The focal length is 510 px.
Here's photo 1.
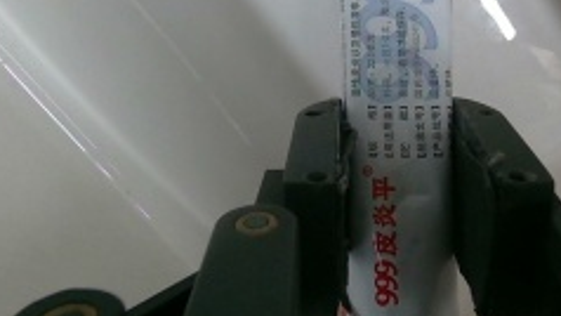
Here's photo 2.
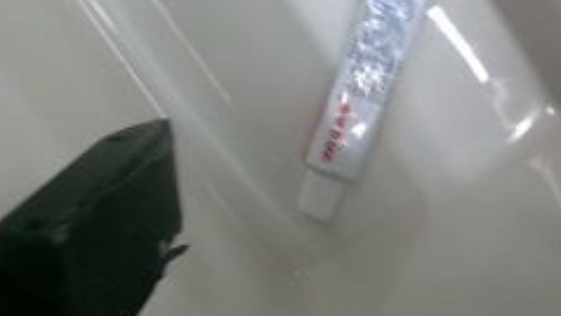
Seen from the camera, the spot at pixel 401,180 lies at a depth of 20 centimeters.
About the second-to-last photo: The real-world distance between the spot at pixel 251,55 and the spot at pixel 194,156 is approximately 3 centimeters.
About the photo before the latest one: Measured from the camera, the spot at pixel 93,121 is 16 centimeters away.
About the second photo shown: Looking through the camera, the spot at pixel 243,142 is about 21 centimeters away.
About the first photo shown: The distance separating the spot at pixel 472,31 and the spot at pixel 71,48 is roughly 11 centimeters.
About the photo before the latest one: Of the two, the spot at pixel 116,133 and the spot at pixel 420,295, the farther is the spot at pixel 116,133.
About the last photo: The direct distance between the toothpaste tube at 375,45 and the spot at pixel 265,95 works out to 5 centimeters.
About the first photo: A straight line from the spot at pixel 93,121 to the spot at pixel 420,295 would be 11 centimeters long.
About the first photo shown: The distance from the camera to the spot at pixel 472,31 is 13 centimeters.
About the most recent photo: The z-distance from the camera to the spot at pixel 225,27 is 20 centimeters.
